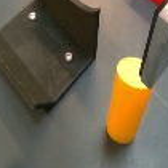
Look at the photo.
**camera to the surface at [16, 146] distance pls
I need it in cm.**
Estimated at 29.5 cm.

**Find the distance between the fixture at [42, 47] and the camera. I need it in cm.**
The camera is 34.0 cm from the fixture at [42, 47].

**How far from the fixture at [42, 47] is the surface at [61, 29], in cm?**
Looks like 3.5 cm.

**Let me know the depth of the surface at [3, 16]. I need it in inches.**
Roughly 14.5 in.

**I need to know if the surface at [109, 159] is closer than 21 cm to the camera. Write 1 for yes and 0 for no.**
0

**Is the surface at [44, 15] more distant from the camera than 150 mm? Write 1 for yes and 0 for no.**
1

